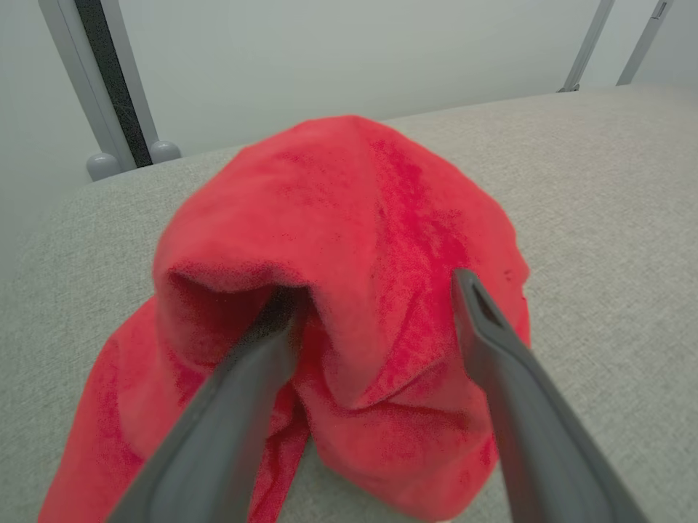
From the lens, pixel (697, 399) is about 5.9 inches away.
From the lens, the seat near (648, 219) is about 9.6 inches away.
From the lens, pixel (635, 300) is about 7.5 inches away.
From the lens, pixel (65, 221) is about 10.4 inches away.
